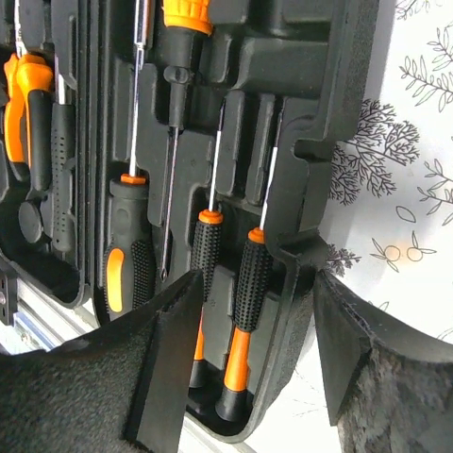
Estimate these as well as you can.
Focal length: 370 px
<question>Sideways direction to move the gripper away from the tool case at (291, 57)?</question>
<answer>Left.</answer>
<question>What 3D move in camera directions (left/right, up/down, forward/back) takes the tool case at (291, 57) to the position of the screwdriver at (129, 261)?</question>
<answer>Left by 8.3 centimeters, then down by 8.2 centimeters, then forward by 6.3 centimeters.</answer>
